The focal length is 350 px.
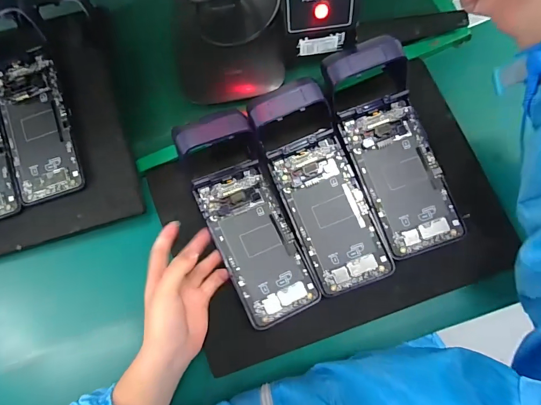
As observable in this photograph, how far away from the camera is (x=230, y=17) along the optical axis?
42.3cm

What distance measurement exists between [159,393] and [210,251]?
0.146 m

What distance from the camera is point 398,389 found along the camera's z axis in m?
0.260

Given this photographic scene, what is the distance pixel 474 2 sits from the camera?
1.106 feet

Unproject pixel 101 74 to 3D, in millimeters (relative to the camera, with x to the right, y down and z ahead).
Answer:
(-190, -144, 392)

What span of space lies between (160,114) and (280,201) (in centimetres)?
17.3

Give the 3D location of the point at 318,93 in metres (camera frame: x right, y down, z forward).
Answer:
(0.047, -0.109, 0.365)

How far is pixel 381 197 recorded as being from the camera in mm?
377

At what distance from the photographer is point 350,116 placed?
1.286ft

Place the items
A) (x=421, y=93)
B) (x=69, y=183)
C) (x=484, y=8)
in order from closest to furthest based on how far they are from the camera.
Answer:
(x=484, y=8) < (x=69, y=183) < (x=421, y=93)

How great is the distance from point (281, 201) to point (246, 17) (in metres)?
0.220

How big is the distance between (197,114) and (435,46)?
0.917ft

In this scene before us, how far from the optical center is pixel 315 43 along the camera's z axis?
384mm

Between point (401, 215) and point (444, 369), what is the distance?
0.510 feet

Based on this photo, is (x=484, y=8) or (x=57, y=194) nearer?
(x=484, y=8)

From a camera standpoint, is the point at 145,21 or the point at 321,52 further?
the point at 145,21

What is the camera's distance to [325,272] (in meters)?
0.367

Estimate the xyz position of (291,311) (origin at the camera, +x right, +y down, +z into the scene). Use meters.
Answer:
(0.021, 0.110, 0.351)

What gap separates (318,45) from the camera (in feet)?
1.275

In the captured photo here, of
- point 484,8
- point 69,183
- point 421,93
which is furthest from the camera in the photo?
point 421,93

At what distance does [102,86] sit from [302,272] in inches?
11.84

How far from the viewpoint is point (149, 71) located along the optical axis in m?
0.414
